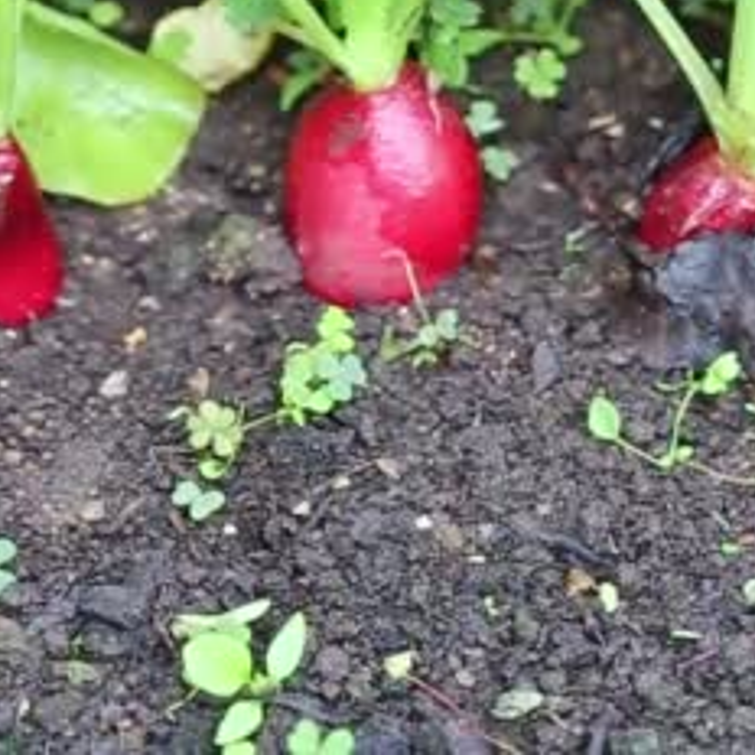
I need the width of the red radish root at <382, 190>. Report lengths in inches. 1.1
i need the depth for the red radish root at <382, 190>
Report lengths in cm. 53.6
